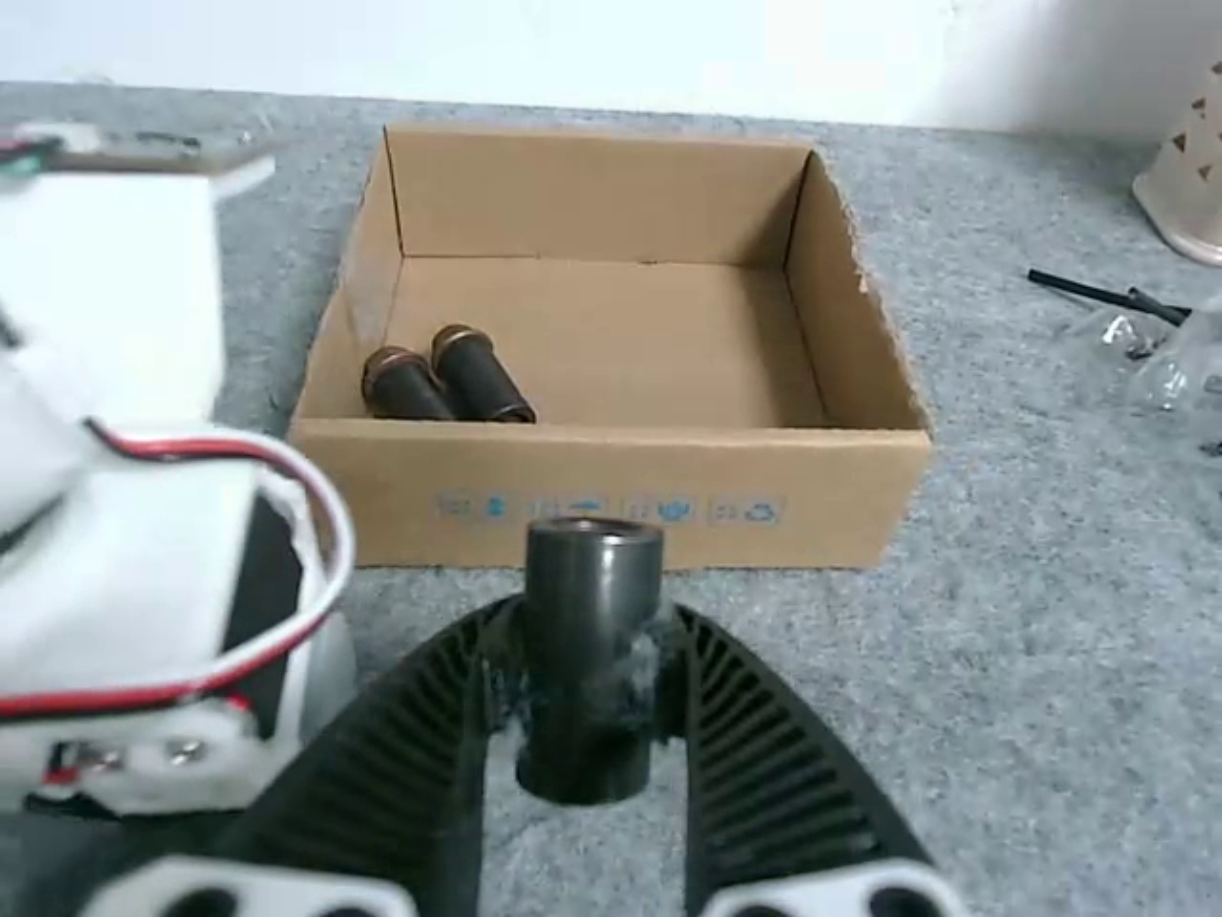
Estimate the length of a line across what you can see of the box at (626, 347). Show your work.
Real size ≈ 15.3 cm
Opposite edges: (315, 343), (903, 351)
Size in the image = √((903 − 315)² + (351 − 343)²) = 588 px
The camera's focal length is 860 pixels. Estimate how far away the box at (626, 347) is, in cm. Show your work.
Distance = focal length × real size ÷ size in the image = 860 × 15.3 ÷ 588 = 22.4 cm
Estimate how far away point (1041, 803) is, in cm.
20.0
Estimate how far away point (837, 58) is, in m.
0.413
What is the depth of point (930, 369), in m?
0.305
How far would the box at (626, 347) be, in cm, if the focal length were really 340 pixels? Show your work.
Distance = focal length × real size ÷ size in the image = 340 × 15.3 ÷ 588 = 8.8 cm
